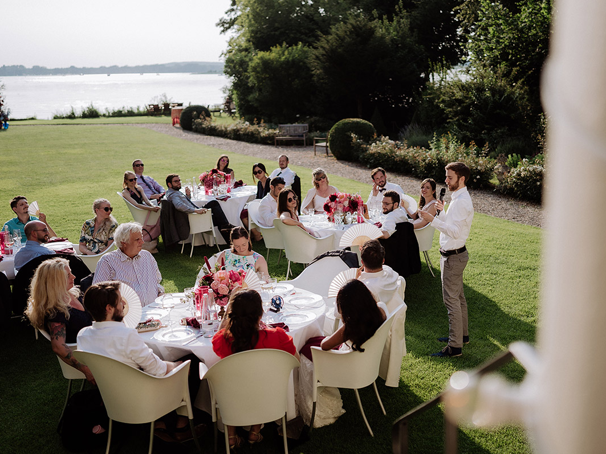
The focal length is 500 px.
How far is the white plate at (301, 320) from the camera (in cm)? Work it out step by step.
Endpoints: (284, 323), (315, 313)
Actual size ≈ 29.4 cm
Size in the image = sqrt((315 - 284)^2 + (323 - 313)^2) = 33 px
Distance = focal length * actual size / size in the image = 500 * 29.4 / 33 = 445.5 cm
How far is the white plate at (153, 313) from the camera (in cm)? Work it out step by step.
Endpoints: (141, 314), (169, 315)
Actual size ≈ 26.8 cm
Size in the image = sqrt((169 - 141)^2 + (315 - 314)^2) = 28 px
Distance = focal length * actual size / size in the image = 500 * 26.8 / 28 = 478.6 cm
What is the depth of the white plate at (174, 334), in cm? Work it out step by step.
Endpoints: (153, 335), (195, 332)
Actual size ≈ 35.6 cm
Size in the image = sqrt((195 - 153)^2 + (335 - 332)^2) = 42 px
Distance = focal length * actual size / size in the image = 500 * 35.6 / 42 = 423.8 cm
